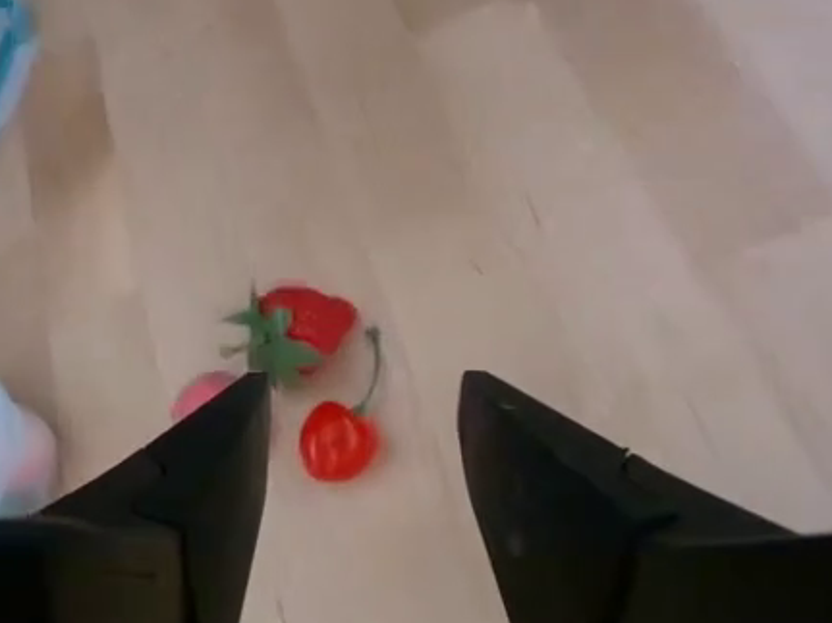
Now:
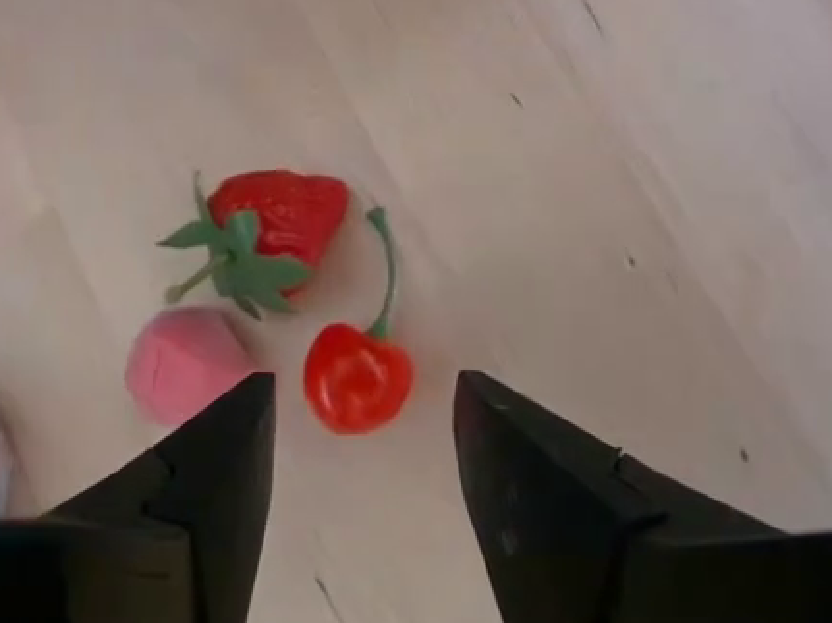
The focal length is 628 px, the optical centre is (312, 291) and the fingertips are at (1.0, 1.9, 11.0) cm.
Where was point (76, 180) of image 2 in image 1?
[162, 271]
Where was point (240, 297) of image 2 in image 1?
[266, 370]
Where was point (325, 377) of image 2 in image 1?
[315, 436]
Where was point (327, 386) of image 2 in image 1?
[315, 443]
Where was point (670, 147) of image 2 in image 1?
[577, 313]
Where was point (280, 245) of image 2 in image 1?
[303, 336]
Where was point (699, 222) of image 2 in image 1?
[592, 366]
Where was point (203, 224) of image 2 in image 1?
[251, 313]
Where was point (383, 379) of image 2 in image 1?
[356, 443]
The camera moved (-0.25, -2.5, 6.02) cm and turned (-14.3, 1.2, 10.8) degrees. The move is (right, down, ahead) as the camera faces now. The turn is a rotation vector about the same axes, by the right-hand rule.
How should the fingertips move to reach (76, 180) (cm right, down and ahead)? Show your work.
Match in image 1: (162, 271)
Lens distortion: small
Without the rotation = (162, 271) rotated by (14.3, -1.2, -10.8) degrees = (126, 141)
Disparity in x = 126 − 76 = 50 px
Pixels from centre = 126 − 312 = -186 px
Depth = (focal length × move right − pixels from centre × move ahead) / disparity = (628 × (-0.25) − (-186) × 6.02) / 50 = (-157 − (-1119.72)) / 50 = 962.72 / 50 = 19.3 cm
Right of the camera = (x − centre x) × depth / focal length = (76 − 312) × 19.3 / 628 = -7.3 cm
Down from the camera = (y − centre y) × depth / focal length = (180 − 291) × 19.3 / 628 = -3.4 cm
From the fingertips = (right, down, depth) − fingertips = (-7.3, -3.4, 19.3) − (1.0, 1.9, 11.0) = (-8.3, -5.3, 8.3) cm
Between the fingers? no
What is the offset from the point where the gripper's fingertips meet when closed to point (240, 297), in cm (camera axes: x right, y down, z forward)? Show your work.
Match in image 1: (266, 370)
Lens distortion: small
Without the rotation = (266, 370) rotated by (14.3, -1.2, -10.8) degrees = (254, 222)
Disparity in y = 222 − 297 = -75 px
Pixels from centre = 222 − 291 = -69 px
Depth = (focal length × move down − pixels from centre × move ahead) / disparity = (628 × (-2.5) − (-69) × 6.02) / (-75) = (-1570 − (-415.38)) / (-75) = -1154.62 / (-75) = 15.4 cm
Right of the camera = (x − centre x) × depth / focal length = (240 − 312) × 15.4 / 628 = -1.8 cm
Down from the camera = (y − centre y) × depth / focal length = (297 − 291) × 15.4 / 628 = 0.1 cm
From the fingertips = (right, down, depth) − fingertips = (-1.8, 0.1, 15.4) − (1.0, 1.9, 11.0) = (-2.8, -1.8, 4.4) cm
Between the fingers? no
